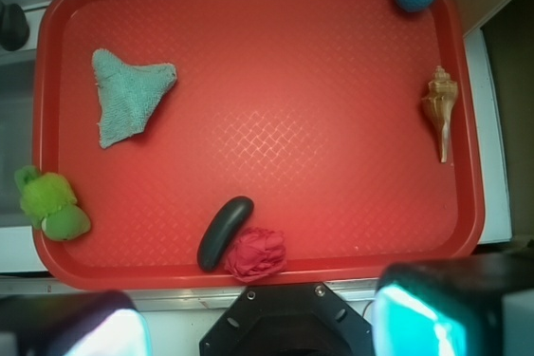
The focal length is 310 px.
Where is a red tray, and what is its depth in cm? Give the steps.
Position in the image: (261, 91)
Endpoints: (33, 131), (473, 119)
Size in the image = √((473 − 33)² + (131 − 119)²) = 440 px
Real size ≈ 42.2 cm
Depth = focal length × real size ÷ size in the image = 310 × 42.2 ÷ 440 = 29.7 cm
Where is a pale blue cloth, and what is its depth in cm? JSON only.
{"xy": [126, 95], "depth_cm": 28.7}
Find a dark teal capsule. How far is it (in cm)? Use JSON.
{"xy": [222, 233], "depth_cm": 27.3}
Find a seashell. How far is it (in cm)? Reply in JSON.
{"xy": [442, 107], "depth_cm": 28.1}
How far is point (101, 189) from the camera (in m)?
0.301
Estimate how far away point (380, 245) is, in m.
0.297
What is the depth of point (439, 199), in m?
0.300
